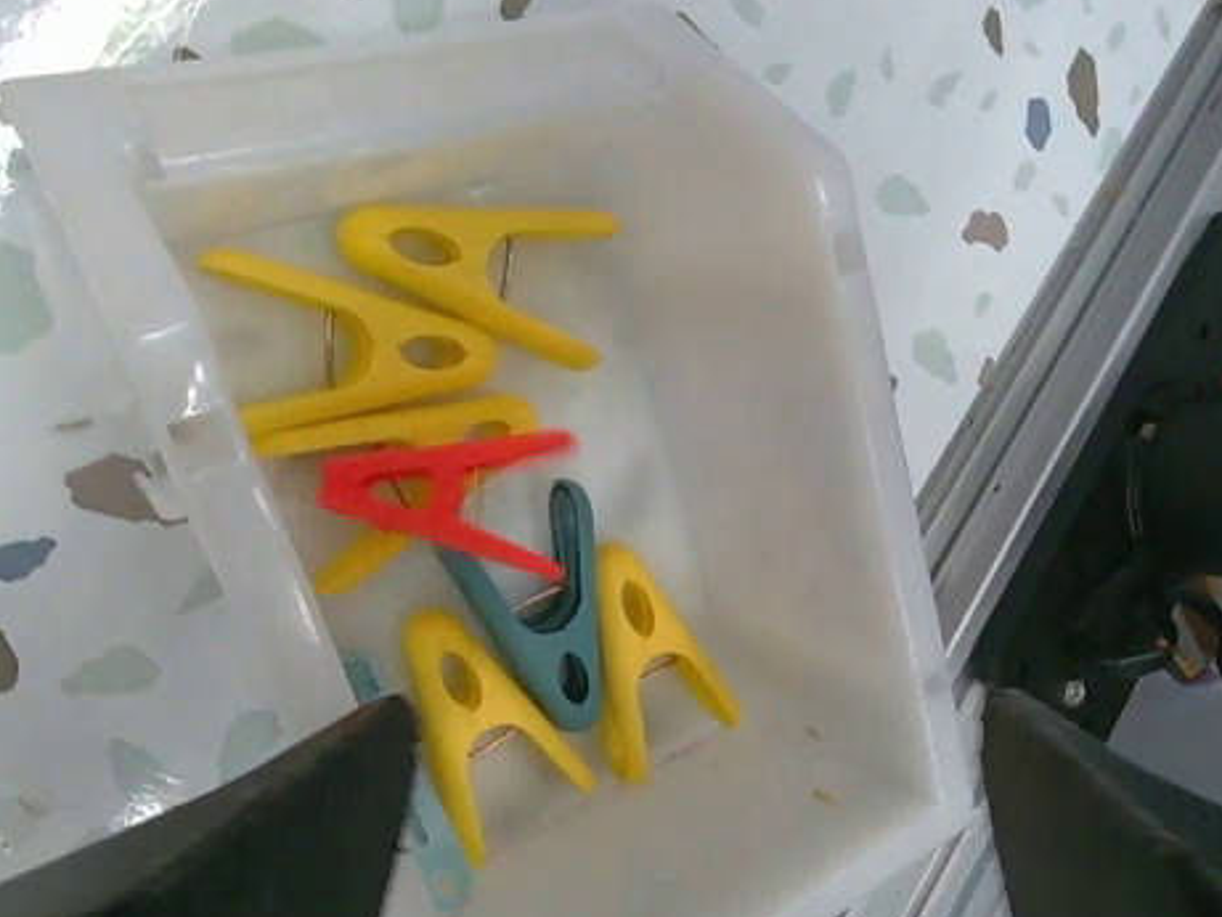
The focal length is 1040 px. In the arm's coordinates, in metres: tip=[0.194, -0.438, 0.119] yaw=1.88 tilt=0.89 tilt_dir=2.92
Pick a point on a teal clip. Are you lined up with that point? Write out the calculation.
Teal clip: at (547, 642)
Spot straight below the gripper: (484, 610)
Gap right in the image ≈ 0.013 m
Gap up in the image ≈ -0.007 m
Image right, in the arm's axes = (cos(yaw), sin(yaw)) = (cos(1.88), sin(1.88)) = (-0.304, 0.953)
Image up, in the arm's axes = (-sin(yaw), cos(yaw)) = (-0.953, -0.304)
Move = gap right * image right + gap up * image up = 0.013 * (-0.304, 0.953) + (-0.007) * (-0.953, -0.304) = (0.003, 0.015) m
Goal = tip + move = (0.194, -0.438) + (0.003, 0.015) = (0.197, -0.423) m
Length of the move = sqrt(0.003^2 + 0.015^2) = 0.015 m
Lined up (within 0.02 m)? 0.015 < 0.02, so yes
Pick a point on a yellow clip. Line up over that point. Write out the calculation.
Yellow clip: at (454, 237)
Spot straight below the gripper: (484, 610)
Gap right in the image ≈ -0.006 m
Gap up in the image ≈ 0.079 m
Image right, in the arm's axes = (cos(yaw), sin(yaw)) = (cos(1.88), sin(1.88)) = (-0.304, 0.953)
Image up, in the arm's axes = (-sin(yaw), cos(yaw)) = (-0.953, -0.304)
Move = gap right * image right + gap up * image up = -0.006 * (-0.304, 0.953) + 0.079 * (-0.953, -0.304) = (-0.073, -0.030) m
Goal = tip + move = (0.194, -0.438) + (-0.073, -0.030) = (0.121, -0.468) m
Length of the move = sqrt((-0.073)^2 + (-0.030)^2) = 0.079 m
Already lined up (within 0.02 m)? 0.079 >= 0.02, so no
